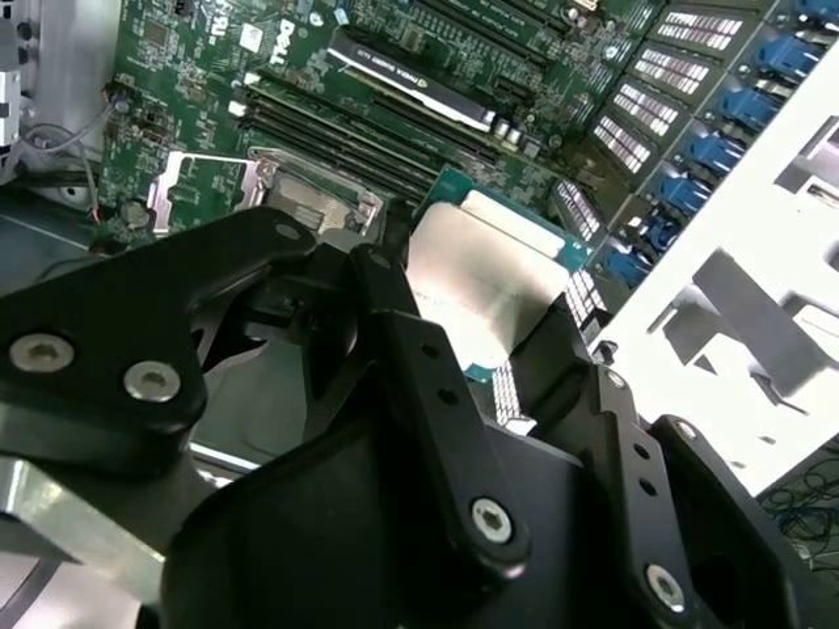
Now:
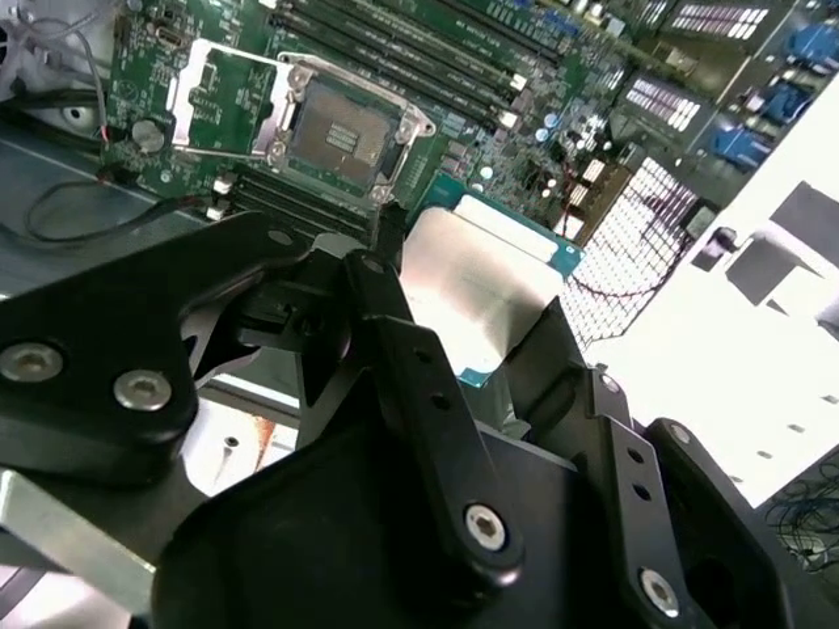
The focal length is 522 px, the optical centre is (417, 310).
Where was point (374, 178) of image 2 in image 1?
hidden
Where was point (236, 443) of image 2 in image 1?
hidden
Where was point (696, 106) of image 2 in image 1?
[597, 223]
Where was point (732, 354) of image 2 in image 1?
[676, 398]
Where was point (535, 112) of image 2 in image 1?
hidden
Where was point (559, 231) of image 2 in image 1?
hidden
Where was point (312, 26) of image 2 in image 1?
[278, 127]
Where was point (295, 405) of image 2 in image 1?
[255, 471]
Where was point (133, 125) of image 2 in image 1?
[121, 204]
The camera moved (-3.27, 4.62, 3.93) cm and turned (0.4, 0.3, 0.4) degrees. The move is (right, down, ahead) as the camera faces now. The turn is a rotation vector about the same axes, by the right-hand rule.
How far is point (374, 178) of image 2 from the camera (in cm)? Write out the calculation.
Same point in image 1: hidden, so can't triangulate
Depth by eye ≈ 33.8 cm
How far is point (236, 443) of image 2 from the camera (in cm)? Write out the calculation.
Same point in image 1: hidden, so can't triangulate
Depth by eye ≈ 46.8 cm
